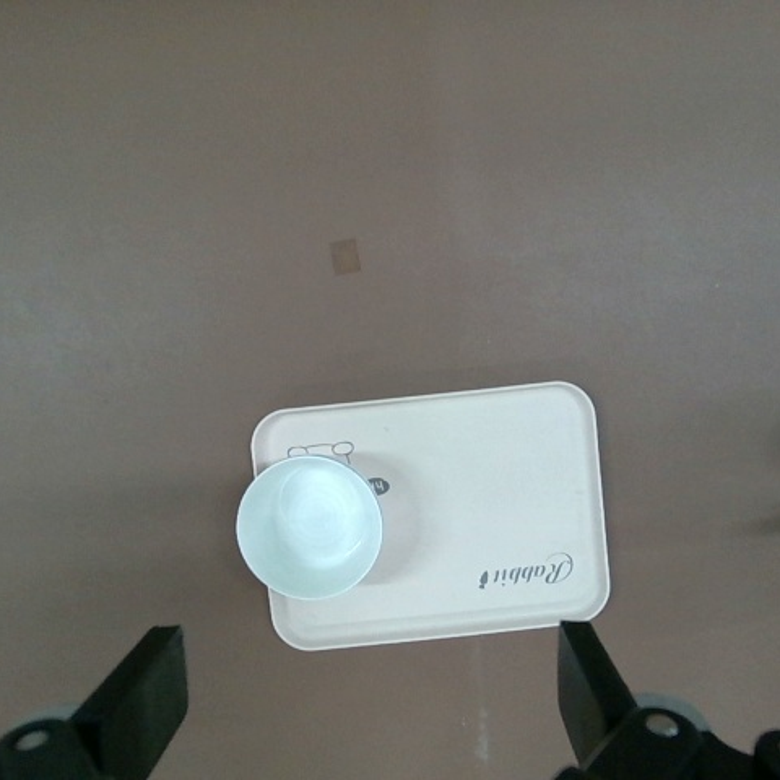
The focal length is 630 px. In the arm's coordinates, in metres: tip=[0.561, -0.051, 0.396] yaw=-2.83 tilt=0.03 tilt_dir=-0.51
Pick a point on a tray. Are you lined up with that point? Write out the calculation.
Tray: pixel (524, 488)
Where the gripper would land: (411, 435)
Error right in the image ≈ 0.100 m
Error up in the image ≈ -0.049 m
Image right, in the arm's axes = (cos(yaw), sin(yaw)) = (cos(-2.83), sin(-2.83)) = (-0.952, -0.307)
Image up, in the arm's axes = (-sin(yaw), cos(yaw)) = (0.307, -0.952)
Move = error right × image right + error up × image up = 0.100 × (-0.952, -0.307) + (-0.049) × (0.307, -0.952) = (-0.110, 0.016) m
Goal = tip + move = (0.561, -0.051) + (-0.110, 0.016) = (0.451, -0.035) m
Distance to move = √((-0.110)² + 0.016²) = 0.111 m
Lined up (within 0.02 m)? 0.111 ≥ 0.02, so no
